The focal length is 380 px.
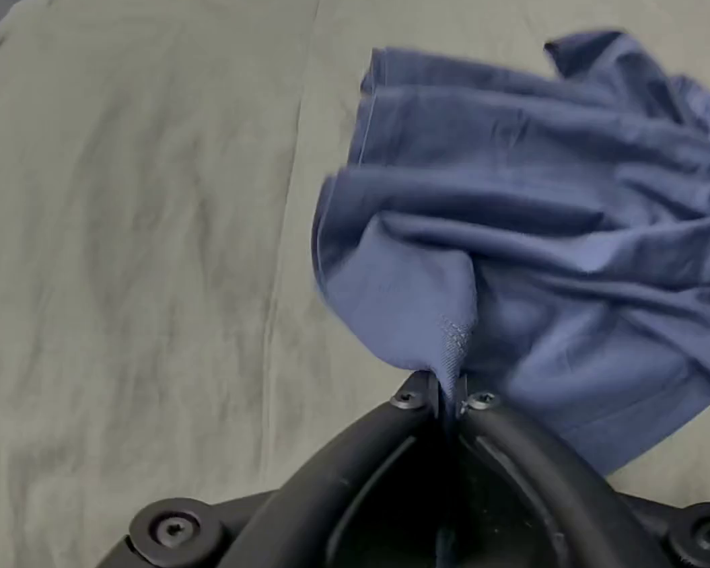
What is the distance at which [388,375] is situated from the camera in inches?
6.43

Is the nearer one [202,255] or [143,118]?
[202,255]

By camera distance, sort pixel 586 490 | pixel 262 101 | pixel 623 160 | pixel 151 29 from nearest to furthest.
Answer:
pixel 586 490
pixel 623 160
pixel 262 101
pixel 151 29

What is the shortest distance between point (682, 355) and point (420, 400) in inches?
5.30

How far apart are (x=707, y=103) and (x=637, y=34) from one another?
0.149 m

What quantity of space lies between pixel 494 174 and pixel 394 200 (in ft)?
0.200

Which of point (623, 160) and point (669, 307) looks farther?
point (623, 160)

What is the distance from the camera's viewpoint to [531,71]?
0.245 metres

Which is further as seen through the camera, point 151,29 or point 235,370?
point 151,29

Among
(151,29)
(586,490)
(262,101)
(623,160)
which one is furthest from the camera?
(151,29)

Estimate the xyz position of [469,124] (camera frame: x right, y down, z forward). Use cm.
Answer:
(6.4, -9.1, 19.9)

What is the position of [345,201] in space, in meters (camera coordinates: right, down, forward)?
(-0.005, -0.038, 0.175)

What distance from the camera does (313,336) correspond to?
0.570 feet

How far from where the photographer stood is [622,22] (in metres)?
0.289

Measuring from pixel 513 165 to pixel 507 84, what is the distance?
69mm

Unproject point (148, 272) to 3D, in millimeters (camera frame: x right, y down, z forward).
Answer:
(-111, -2, 192)

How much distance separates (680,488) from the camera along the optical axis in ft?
0.391

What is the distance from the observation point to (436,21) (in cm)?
28.0

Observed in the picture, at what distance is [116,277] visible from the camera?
0.630ft

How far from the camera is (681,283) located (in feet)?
0.456

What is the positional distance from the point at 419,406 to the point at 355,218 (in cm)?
10.3

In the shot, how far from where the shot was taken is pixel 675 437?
0.126 meters

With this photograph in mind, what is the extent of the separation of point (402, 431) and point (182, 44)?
364mm
